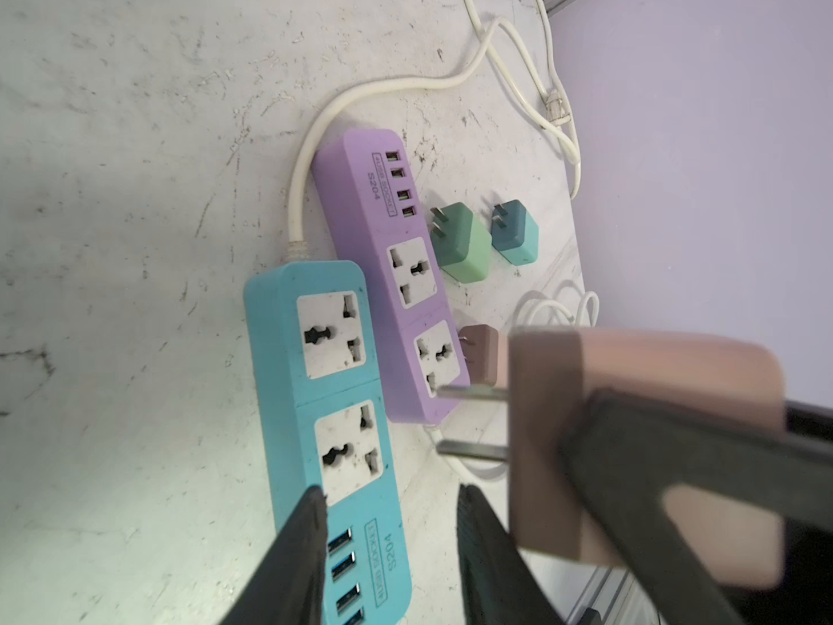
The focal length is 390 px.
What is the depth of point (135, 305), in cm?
14.8
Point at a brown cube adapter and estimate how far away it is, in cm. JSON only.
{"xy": [479, 356], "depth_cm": 27.7}
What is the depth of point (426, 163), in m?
0.302
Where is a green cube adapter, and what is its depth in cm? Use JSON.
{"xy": [461, 243], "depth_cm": 27.2}
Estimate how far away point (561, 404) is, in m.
0.072
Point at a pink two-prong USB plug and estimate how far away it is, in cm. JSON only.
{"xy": [649, 367], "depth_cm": 7.0}
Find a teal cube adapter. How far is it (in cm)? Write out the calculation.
Pixel: (515, 236)
Opposite edges: (511, 200), (518, 265)
Apparent size = √((518 - 511)² + (265 - 200)²) = 65 px
Physical size ≈ 5.7 cm
Distance from the camera = focal length × physical size / apparent size = 390 × 5.7 / 65 = 34.2 cm
